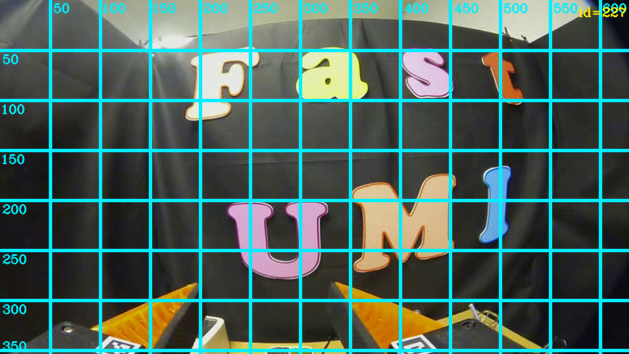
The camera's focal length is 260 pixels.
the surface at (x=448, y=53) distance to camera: 76 centimeters
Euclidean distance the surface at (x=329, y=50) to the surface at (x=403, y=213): 61 centimeters
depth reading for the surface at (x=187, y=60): 72 centimeters
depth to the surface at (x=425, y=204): 70 centimeters
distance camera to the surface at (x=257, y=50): 73 centimeters
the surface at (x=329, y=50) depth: 73 centimeters
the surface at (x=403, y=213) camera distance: 70 centimeters
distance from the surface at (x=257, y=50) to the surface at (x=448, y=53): 70 centimeters
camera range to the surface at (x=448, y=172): 73 centimeters
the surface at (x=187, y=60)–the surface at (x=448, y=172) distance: 96 centimeters
